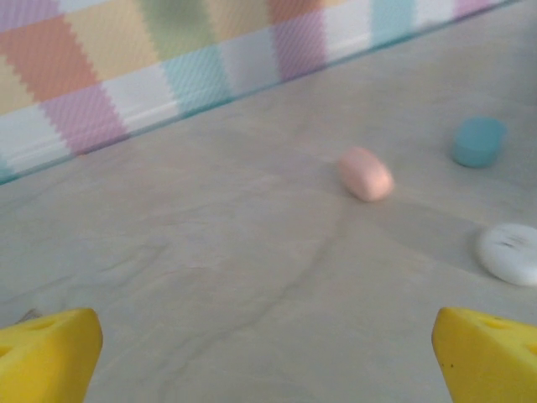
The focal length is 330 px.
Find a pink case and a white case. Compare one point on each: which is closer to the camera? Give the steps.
Pink case: pixel (366, 175), depth ~ 29.1 cm
White case: pixel (509, 252), depth ~ 24.2 cm
Depths: 24.2 < 29.1
Answer: white case
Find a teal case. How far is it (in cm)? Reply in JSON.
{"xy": [479, 140], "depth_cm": 31.1}
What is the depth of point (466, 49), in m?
0.495
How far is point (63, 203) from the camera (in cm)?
40.6
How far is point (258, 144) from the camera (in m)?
0.417
